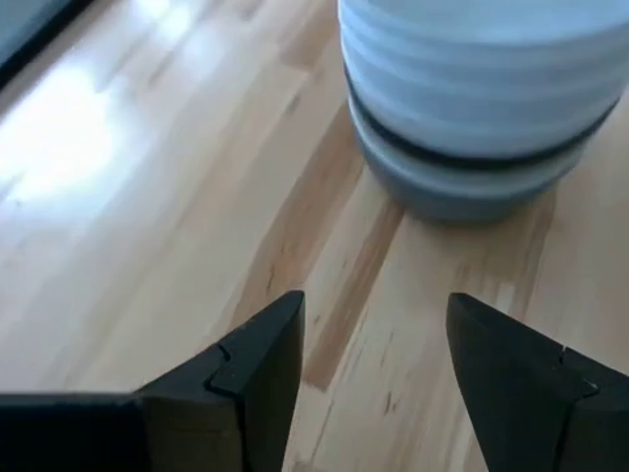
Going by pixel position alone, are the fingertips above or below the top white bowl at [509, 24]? below
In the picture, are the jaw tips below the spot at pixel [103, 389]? no
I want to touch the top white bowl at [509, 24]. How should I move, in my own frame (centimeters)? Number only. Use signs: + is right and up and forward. 5.2, 7.7, 8.1
